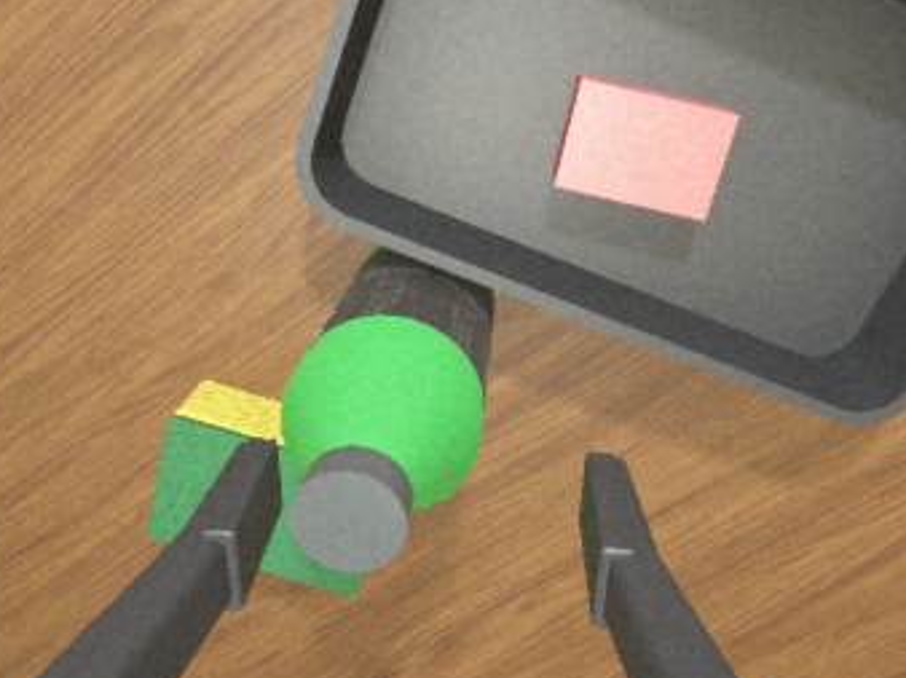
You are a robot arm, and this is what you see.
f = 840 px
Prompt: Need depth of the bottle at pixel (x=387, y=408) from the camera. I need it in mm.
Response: 230 millimetres

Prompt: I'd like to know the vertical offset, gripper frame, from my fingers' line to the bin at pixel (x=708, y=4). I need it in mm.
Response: 74 millimetres up

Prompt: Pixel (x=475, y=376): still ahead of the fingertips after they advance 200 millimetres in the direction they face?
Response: no

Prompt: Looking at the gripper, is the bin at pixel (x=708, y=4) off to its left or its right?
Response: right

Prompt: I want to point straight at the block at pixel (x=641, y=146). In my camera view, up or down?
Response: up

